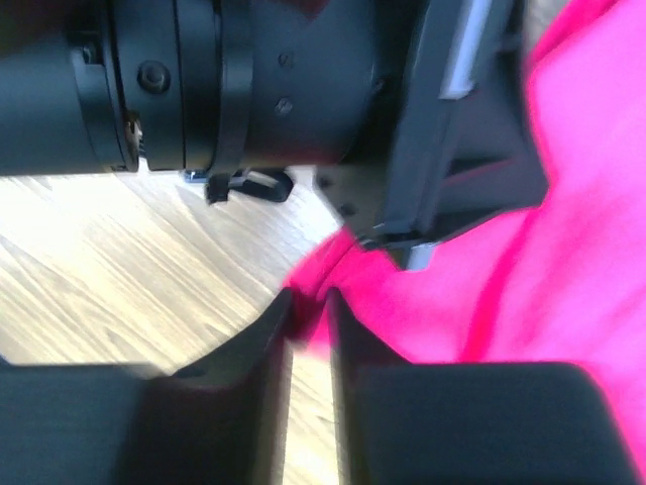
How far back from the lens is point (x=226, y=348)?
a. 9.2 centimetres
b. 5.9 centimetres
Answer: a. 9.2 centimetres
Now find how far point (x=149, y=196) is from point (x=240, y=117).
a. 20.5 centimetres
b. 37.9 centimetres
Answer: a. 20.5 centimetres
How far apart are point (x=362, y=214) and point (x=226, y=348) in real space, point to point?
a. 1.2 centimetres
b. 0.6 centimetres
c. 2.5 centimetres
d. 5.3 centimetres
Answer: d. 5.3 centimetres
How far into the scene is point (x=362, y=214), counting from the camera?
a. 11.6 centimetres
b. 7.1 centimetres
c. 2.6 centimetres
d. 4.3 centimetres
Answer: a. 11.6 centimetres
